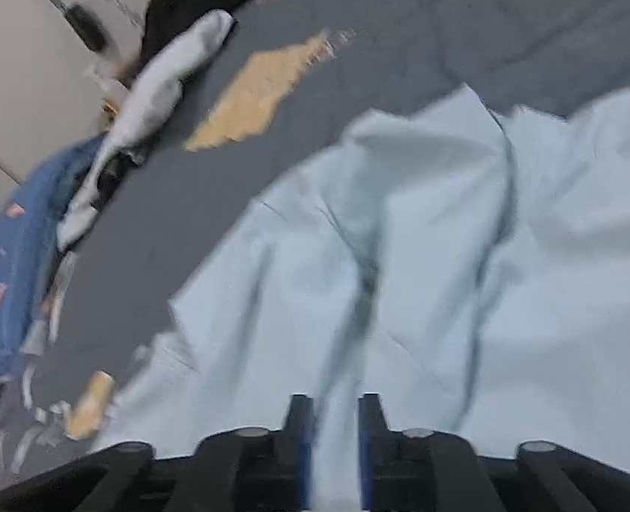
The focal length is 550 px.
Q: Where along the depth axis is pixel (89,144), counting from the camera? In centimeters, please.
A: Maybe 120.2 cm.
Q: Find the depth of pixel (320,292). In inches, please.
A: Roughly 9.3 in.
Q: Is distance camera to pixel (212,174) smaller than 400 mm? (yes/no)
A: no
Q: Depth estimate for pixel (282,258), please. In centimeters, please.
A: Somewhere near 26.3 cm.
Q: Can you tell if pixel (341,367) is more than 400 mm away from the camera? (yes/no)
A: no
